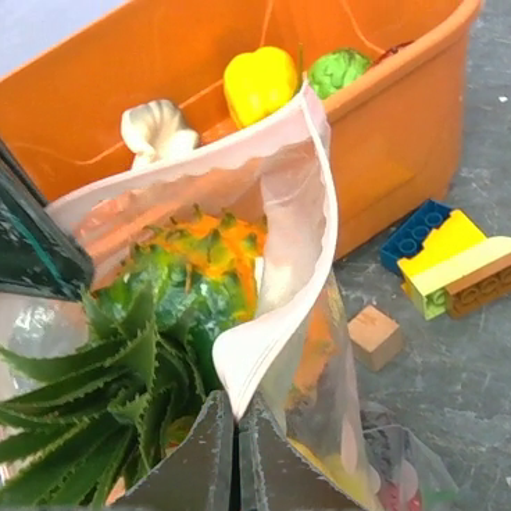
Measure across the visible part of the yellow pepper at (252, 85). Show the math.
Physical span ≈ 6.7 cm
Endpoints: (225, 96), (296, 70)
Span in the image = √((296 - 225)² + (96 - 70)²) = 76 px
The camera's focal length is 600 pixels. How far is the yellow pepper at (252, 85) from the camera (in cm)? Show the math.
Depth = focal length × physical span / span in the image = 600 × 6.7 / 76 = 52.9 cm
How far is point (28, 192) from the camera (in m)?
0.202
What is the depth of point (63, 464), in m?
0.182
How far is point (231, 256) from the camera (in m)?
0.212
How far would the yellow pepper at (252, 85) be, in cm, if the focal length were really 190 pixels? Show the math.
Depth = focal length × physical span / span in the image = 190 × 6.7 / 76 = 16.8 cm
